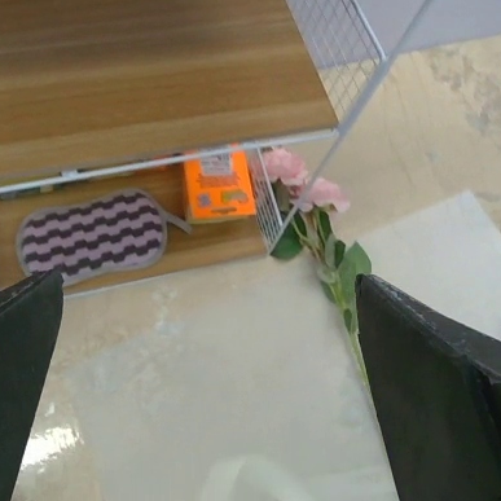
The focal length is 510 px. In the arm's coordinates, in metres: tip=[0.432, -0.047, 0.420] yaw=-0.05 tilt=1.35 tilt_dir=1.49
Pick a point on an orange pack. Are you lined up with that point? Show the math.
Orange pack: pixel (219, 184)
Going straight down, the gripper lands at: (163, 419)
Gap right in the image ~ 0.043 m
Gap up in the image ~ 0.232 m
Image right, in the arm's axes = (cos(yaw), sin(yaw)) = (cos(-0.05), sin(-0.05)) = (0.999, -0.050)
Image up, in the arm's axes = (-sin(yaw), cos(yaw)) = (0.050, 0.999)
Move = gap right * image right + gap up * image up = 0.043 * (0.999, -0.050) + 0.232 * (0.050, 0.999) = (0.055, 0.230) m
Goal = tip + move = (0.432, -0.047) + (0.055, 0.230) = (0.487, 0.183) m
Length of the move = sqrt(0.055**2 + 0.230**2) = 0.236 m
Lined up (within 0.02 m)? 0.236 >= 0.02, so no
